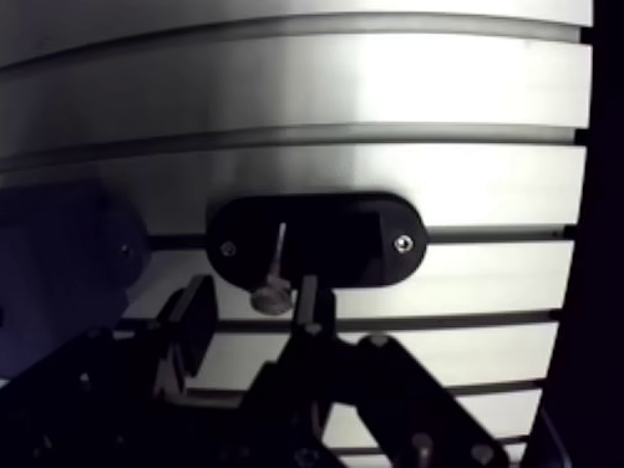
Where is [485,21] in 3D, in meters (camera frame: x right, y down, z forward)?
(0.077, -0.097, 0.191)

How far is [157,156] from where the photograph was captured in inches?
8.60

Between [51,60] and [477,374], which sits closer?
[51,60]

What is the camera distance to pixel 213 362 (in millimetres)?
263

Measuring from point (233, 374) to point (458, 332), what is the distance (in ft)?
0.423

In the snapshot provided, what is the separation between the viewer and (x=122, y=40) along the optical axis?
0.204 metres

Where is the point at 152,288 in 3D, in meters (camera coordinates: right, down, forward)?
(-0.086, 0.029, 0.247)

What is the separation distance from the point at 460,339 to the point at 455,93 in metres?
0.130

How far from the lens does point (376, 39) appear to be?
19.2cm

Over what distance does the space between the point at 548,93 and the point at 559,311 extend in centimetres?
12.7

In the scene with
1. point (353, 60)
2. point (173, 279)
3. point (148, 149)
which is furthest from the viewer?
point (173, 279)

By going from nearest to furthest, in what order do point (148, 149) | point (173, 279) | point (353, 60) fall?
point (353, 60)
point (148, 149)
point (173, 279)

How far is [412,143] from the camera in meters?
0.208

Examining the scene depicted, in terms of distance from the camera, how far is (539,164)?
0.678 feet

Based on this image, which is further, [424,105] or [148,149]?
[148,149]

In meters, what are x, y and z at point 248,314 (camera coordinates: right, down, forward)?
(-0.033, 0.042, 0.247)

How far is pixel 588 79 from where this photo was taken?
188 mm

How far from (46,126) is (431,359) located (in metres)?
0.242

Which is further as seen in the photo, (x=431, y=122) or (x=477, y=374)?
(x=477, y=374)

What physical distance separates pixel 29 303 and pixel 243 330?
0.118 m

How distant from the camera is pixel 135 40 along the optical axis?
0.204 m

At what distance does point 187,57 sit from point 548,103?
0.545 feet

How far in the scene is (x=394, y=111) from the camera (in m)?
0.203
